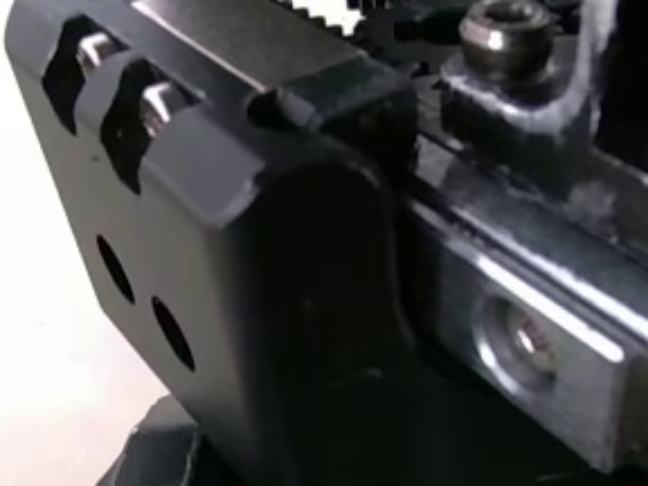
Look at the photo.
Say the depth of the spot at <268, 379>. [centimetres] 6.0 centimetres from the camera.
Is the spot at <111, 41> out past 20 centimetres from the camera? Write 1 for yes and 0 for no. 0
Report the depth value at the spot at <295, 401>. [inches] The camera is 2.4 inches from the spot at <295, 401>.
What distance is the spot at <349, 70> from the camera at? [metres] About 0.061 metres from the camera.
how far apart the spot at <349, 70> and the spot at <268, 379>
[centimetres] It's about 2.1 centimetres.
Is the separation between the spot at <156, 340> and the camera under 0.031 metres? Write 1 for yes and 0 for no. 0
